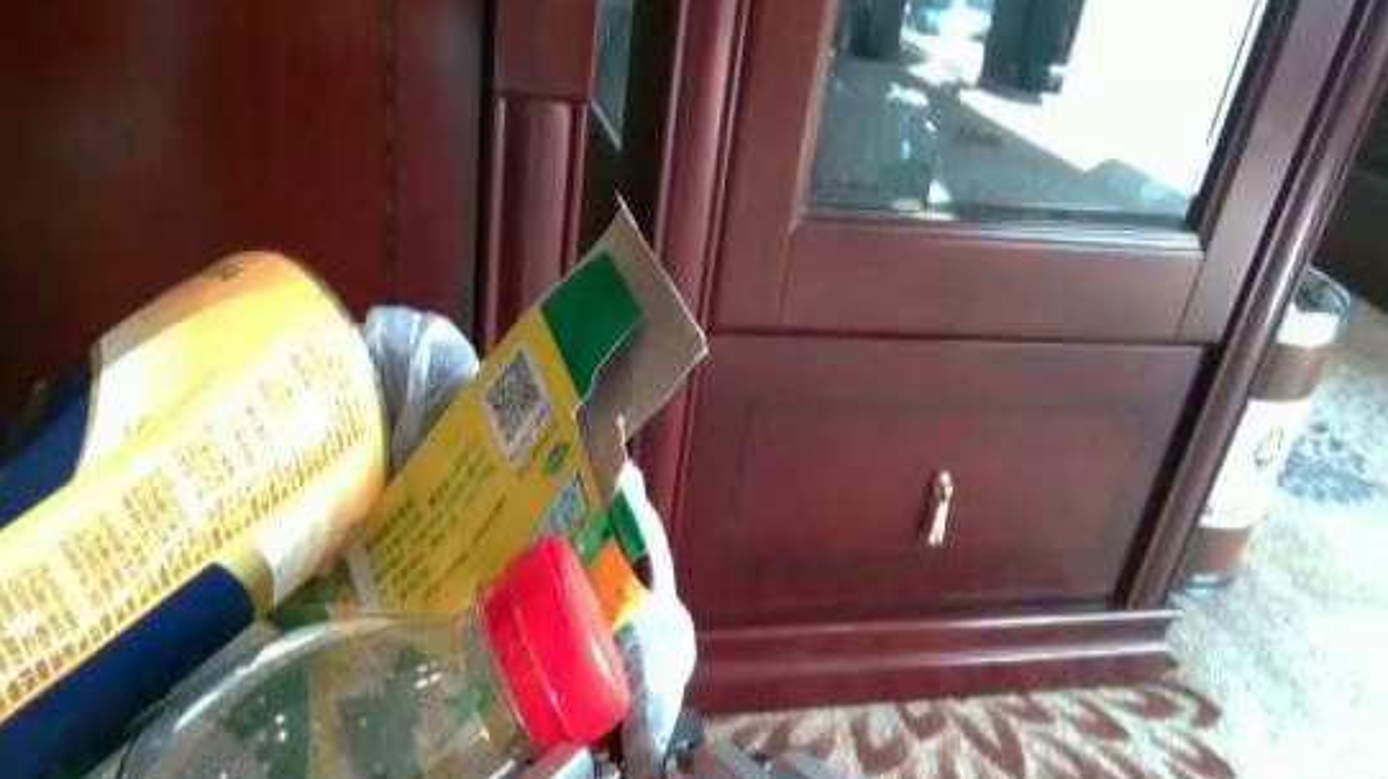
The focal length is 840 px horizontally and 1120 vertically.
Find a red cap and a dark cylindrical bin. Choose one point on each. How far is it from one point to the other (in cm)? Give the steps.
Red cap: at (546, 623), depth ≈ 16.4 cm
Dark cylindrical bin: at (1297, 362), depth ≈ 87.2 cm
Gap in the image plane ≈ 76.8 cm
Depth gap = 87.2 - 16.4 = 70.8 cm
Total distance = √(gap in the image plane² + depth gap²) = √(76.8² + 70.8²) = 104.5 cm
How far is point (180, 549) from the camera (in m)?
0.189
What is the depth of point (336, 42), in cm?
40.4
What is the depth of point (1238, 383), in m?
0.755
